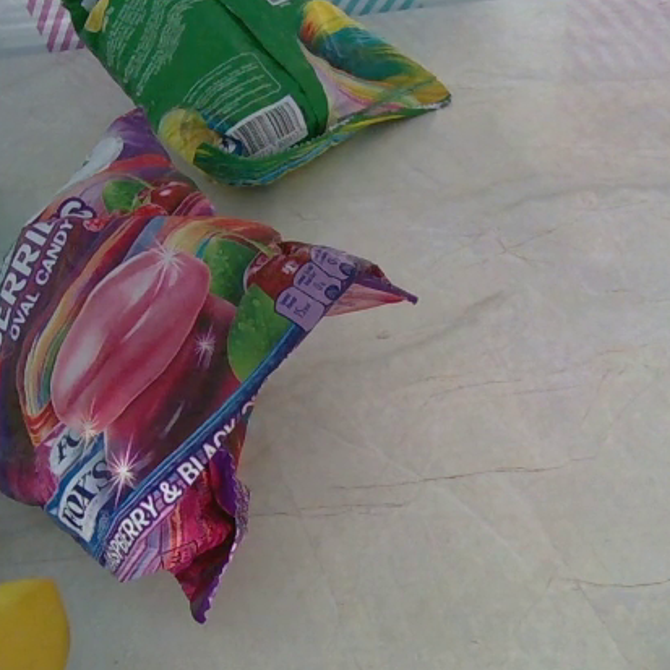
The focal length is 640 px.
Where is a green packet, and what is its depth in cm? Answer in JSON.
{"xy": [232, 62], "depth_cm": 25.9}
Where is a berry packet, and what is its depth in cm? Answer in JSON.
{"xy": [135, 385], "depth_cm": 14.9}
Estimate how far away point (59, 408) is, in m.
0.158
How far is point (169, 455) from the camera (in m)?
0.142
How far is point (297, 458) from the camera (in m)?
0.193
